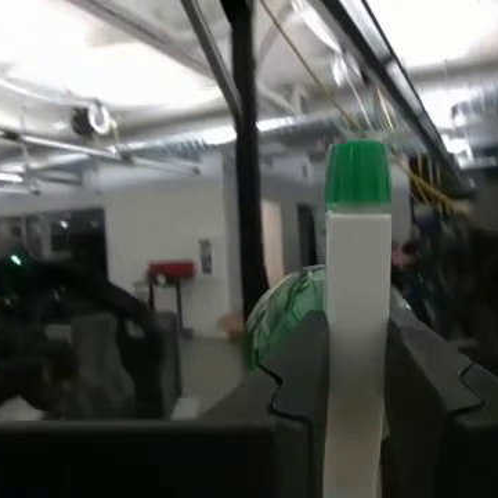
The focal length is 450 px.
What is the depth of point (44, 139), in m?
4.798
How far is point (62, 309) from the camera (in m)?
0.660
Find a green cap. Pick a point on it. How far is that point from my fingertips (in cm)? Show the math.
Where the fingertips would meet: pixel (353, 328), depth ≈ 10.9 cm
Green cap: pixel (358, 170), depth ≈ 9.6 cm
Forward = object depth − fingertip depth = 9.6 − 10.9 = -1.3 cm
Right of the fingertips ≈ 0.0 cm
Down from the fingertips ≈ -3.6 cm
Distance = √(forward² + right² + down²) = √((-1.3)² + 0.0² + (-3.6)²) = 3.8 cm
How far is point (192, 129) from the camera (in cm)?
518.6
